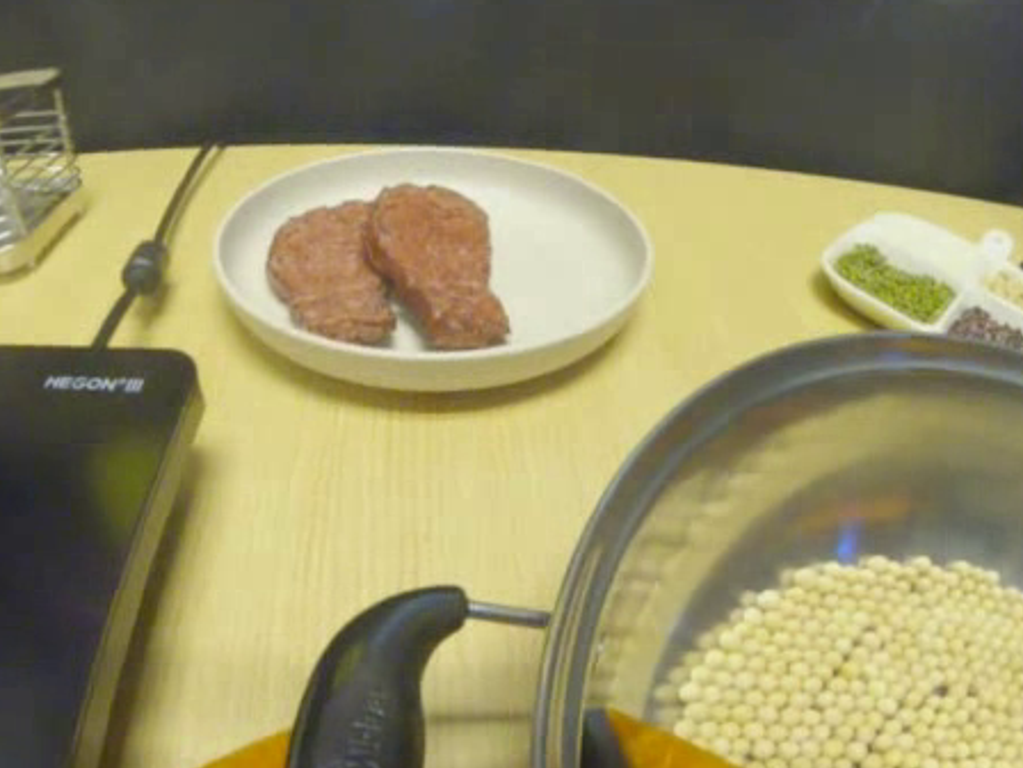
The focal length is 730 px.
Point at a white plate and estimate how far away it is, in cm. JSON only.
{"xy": [569, 245], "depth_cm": 39.3}
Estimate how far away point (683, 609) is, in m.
0.185
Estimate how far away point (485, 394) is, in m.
0.310
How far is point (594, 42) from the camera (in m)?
0.499
